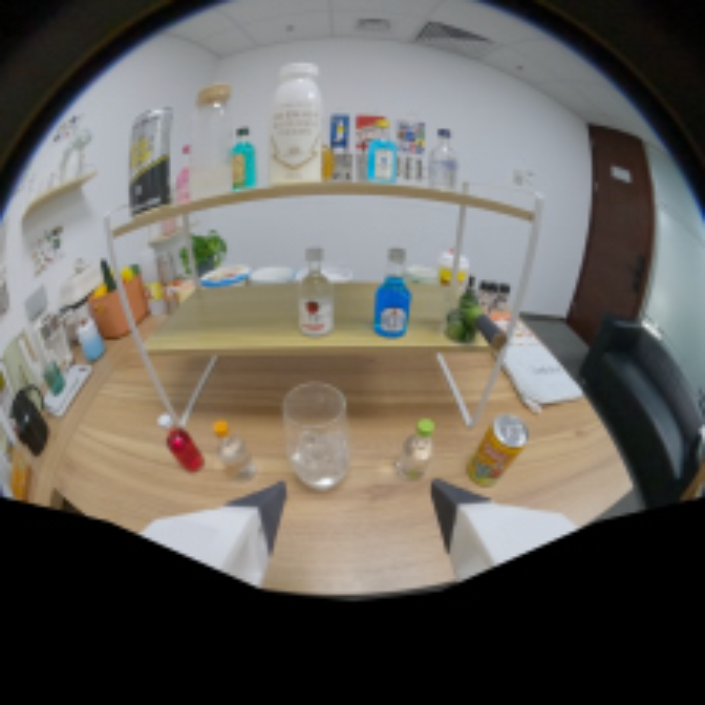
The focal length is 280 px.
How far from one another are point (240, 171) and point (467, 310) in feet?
1.106

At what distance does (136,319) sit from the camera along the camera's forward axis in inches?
25.73

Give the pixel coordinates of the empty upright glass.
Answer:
(316,435)

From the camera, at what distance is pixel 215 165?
19.4cm

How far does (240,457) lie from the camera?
0.964ft

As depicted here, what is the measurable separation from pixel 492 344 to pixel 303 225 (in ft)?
6.315

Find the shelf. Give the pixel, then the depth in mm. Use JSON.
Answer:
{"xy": [253, 338], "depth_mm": 310}

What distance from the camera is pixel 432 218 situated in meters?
1.843

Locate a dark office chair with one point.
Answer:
(649,401)

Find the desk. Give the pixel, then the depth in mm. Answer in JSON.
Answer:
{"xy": [143, 457], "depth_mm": 318}

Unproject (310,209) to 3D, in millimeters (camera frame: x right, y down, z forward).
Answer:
(-309, -1054, 1783)

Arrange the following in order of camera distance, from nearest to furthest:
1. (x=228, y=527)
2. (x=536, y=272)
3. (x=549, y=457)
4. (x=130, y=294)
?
1. (x=228, y=527)
2. (x=549, y=457)
3. (x=130, y=294)
4. (x=536, y=272)

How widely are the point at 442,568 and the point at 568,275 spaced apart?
3.020 meters

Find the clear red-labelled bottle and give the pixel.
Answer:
(316, 297)

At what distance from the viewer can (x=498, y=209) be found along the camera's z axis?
8.32 inches

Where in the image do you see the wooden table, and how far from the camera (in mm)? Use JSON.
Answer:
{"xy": [539, 489], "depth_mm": 293}

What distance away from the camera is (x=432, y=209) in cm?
180.1

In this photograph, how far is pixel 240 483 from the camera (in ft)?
1.035

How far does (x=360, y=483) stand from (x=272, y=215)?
197.5 centimetres

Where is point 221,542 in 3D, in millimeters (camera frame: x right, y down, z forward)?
(-41, 59, 63)

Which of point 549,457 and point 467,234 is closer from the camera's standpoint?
point 549,457

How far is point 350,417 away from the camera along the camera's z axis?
422mm

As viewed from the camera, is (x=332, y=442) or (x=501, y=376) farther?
(x=501, y=376)
